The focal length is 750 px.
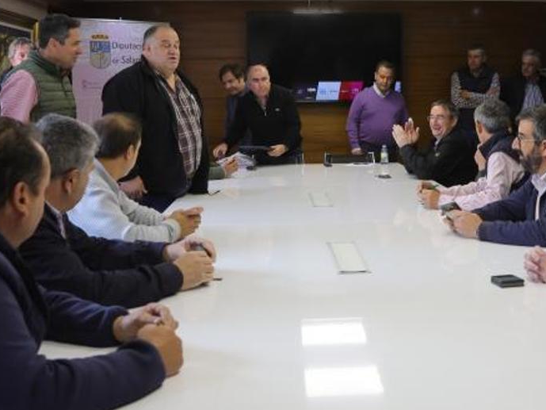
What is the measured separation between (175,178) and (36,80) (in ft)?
3.36

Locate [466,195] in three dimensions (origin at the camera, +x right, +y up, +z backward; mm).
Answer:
(990, 48, -3765)

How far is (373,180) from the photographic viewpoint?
455 centimetres

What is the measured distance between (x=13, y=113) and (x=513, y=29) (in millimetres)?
6376

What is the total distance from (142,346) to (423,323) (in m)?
0.65

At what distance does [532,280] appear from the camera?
2.05 metres

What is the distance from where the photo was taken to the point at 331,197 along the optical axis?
148 inches

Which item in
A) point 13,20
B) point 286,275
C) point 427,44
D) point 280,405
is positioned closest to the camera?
point 280,405

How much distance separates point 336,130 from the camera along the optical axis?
8.87 metres

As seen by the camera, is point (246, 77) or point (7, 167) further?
point (246, 77)

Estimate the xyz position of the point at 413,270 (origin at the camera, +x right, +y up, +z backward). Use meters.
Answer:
(0.42, -0.20, -2.20)

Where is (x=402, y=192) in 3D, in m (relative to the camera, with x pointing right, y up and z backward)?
(0.70, 0.07, -3.97)

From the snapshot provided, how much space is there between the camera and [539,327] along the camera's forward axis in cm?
165

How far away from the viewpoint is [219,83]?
873 centimetres

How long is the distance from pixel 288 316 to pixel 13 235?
0.68 meters

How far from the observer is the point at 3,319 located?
1.15m

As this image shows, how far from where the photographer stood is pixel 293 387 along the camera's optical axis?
1356 millimetres

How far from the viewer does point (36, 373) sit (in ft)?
3.79

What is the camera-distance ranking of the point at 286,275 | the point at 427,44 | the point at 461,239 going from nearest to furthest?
the point at 286,275
the point at 461,239
the point at 427,44

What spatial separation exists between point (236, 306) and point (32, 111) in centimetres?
260

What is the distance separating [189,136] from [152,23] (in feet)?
16.1

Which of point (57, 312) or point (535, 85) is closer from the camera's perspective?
point (57, 312)

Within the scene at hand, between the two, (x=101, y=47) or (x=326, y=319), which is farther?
(x=101, y=47)
